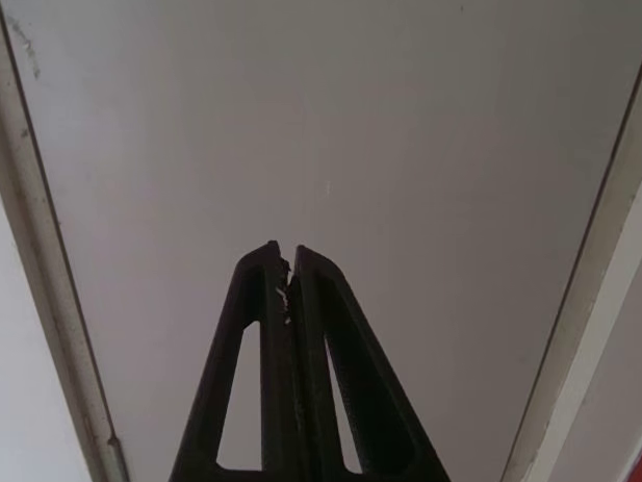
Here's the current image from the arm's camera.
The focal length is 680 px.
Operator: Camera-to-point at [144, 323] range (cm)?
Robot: 71.5
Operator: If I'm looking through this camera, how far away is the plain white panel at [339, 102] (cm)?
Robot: 58.4
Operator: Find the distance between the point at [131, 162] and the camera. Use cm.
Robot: 60.3
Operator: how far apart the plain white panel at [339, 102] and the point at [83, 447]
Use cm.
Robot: 52.3
